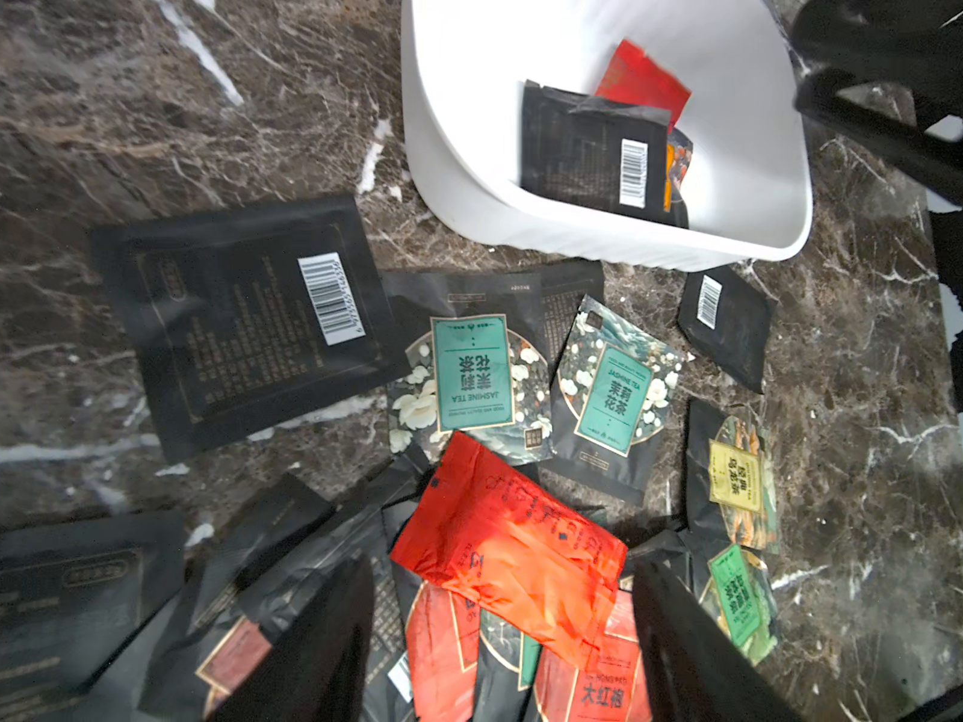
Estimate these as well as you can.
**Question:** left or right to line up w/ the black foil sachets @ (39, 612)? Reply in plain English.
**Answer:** In the photo, the black foil sachets @ (39, 612) is found to the left of the gripper.

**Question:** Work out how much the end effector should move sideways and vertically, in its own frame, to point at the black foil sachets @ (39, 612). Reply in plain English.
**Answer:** Aligning the claw with the black foil sachets @ (39, 612) in the tool frame takes 13.7 cm left and 2.8 cm down.

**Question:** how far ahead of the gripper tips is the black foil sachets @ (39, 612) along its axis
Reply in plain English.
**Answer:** The forward distance from the fingertips along the tool axis to the black foil sachets @ (39, 612) is 1.0 cm.

